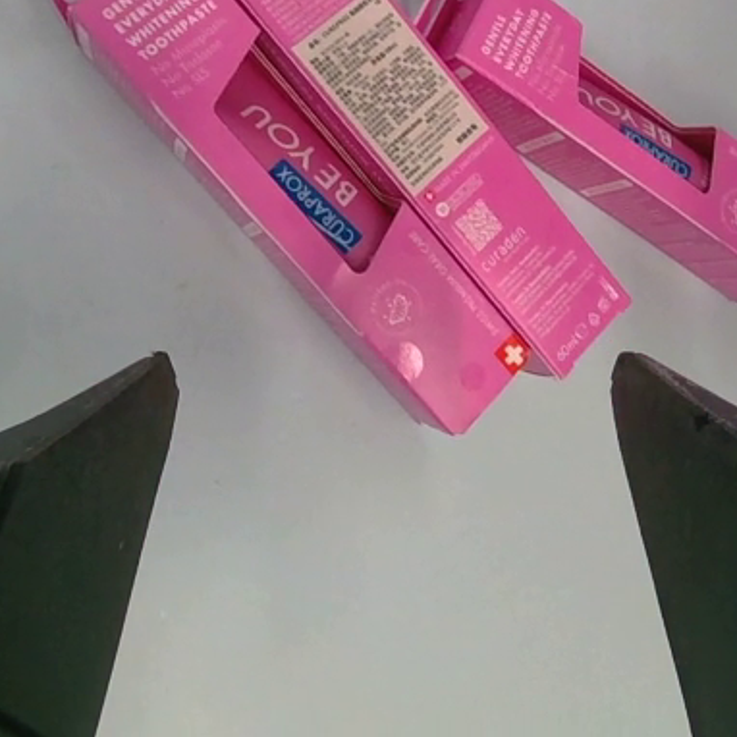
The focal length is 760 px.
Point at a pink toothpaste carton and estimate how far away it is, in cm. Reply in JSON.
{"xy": [344, 45], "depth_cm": 21.4}
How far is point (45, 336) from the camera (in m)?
0.212
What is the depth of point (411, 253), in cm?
21.9
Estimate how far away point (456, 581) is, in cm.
25.5
